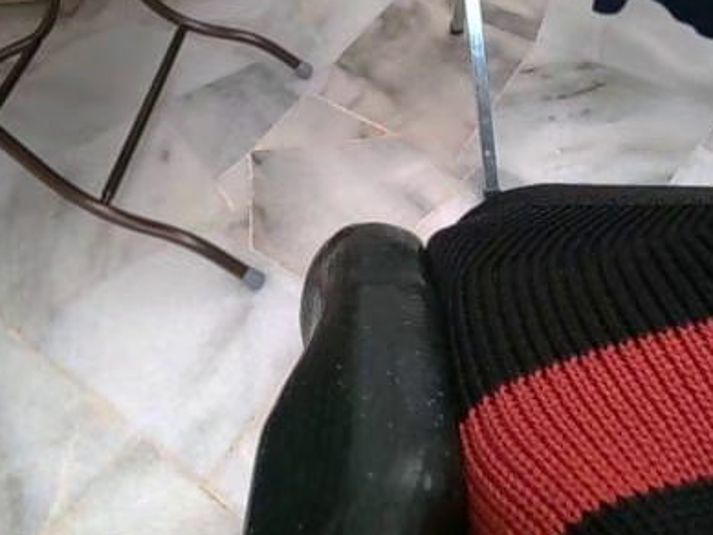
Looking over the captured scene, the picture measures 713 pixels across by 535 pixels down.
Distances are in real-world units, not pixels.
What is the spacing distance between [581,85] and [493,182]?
0.975 ft

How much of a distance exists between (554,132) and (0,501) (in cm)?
87.8

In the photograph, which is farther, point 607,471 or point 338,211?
point 338,211

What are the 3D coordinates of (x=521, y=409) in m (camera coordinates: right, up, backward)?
(0.014, -0.012, -0.062)

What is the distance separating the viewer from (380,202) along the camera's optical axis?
1047 mm

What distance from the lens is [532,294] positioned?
0.220 ft

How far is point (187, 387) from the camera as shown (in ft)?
3.02

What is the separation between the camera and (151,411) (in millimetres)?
910

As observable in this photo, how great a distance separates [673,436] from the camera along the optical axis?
0.201 feet

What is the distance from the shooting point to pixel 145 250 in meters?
1.05

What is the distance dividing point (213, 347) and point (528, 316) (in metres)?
0.91

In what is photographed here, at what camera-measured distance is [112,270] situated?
103.8 cm

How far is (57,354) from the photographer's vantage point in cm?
96.8

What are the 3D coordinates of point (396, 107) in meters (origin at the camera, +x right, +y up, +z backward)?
(0.065, 0.258, -1.171)

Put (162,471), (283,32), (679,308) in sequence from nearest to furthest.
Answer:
(679,308), (162,471), (283,32)

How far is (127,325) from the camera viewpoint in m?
0.98

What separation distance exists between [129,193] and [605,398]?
1.12m

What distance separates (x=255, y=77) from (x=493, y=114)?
0.41 metres

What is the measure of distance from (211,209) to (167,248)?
83 mm

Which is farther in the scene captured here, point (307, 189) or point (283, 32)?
point (283, 32)

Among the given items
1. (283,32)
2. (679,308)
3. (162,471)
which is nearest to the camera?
(679,308)

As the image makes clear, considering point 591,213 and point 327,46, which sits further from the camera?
point 327,46

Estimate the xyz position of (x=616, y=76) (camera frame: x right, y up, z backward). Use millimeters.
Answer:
(424, 311, -1167)
